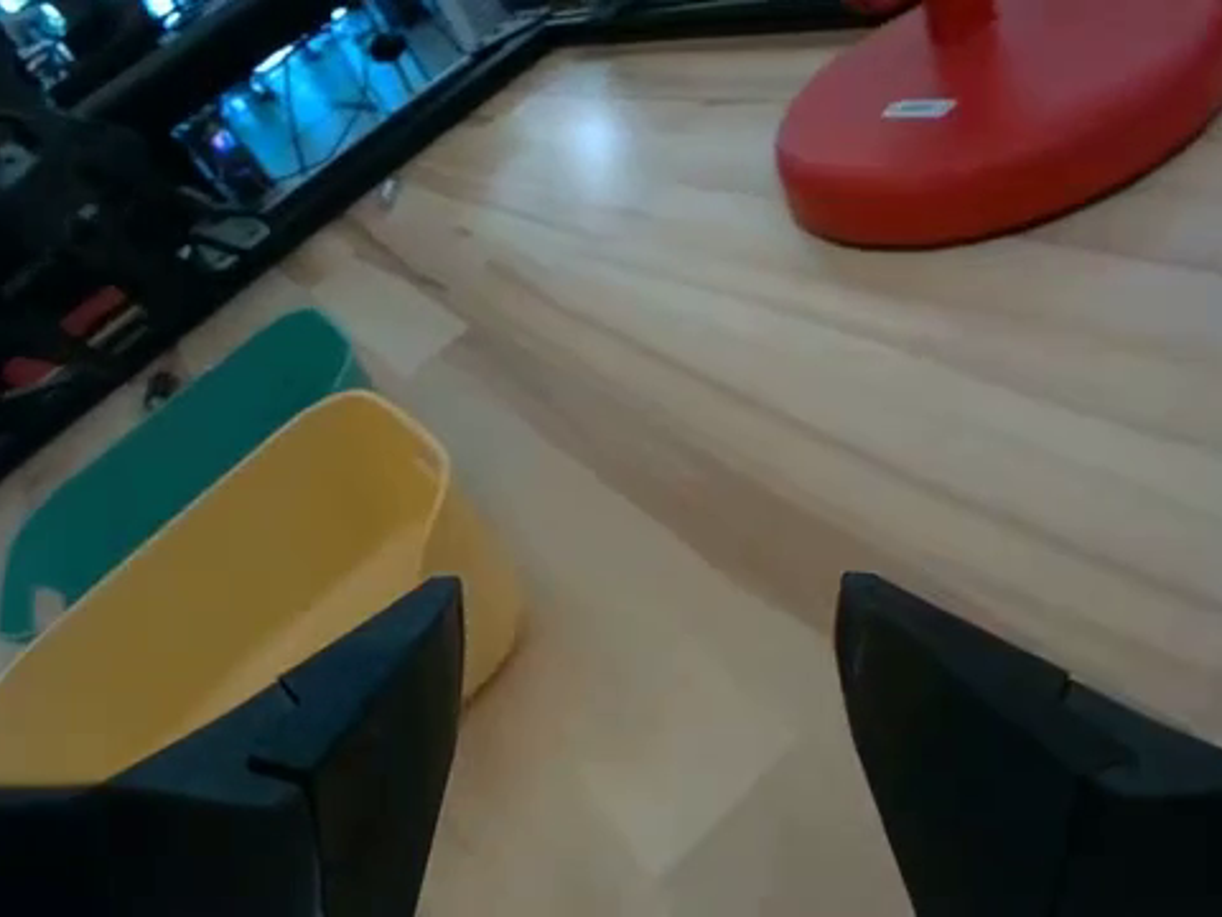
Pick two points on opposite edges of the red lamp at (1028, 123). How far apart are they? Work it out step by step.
Physical size ~ 13.8 cm
Endpoints: (782, 123), (1205, 123)
Size in pixels = 1205 - 782 = 423 px
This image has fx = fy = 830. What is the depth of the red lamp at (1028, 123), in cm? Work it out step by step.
Depth = focal length * physical size / size in pixels = 830 * 13.8 / 423 = 27.1 cm
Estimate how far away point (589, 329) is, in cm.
34.5
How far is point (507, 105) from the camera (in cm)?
63.2
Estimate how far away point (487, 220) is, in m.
0.489
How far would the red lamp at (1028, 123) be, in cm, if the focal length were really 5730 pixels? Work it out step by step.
Depth = focal length * physical size / size in pixels = 5730 * 13.8 / 423 = 186.9 cm
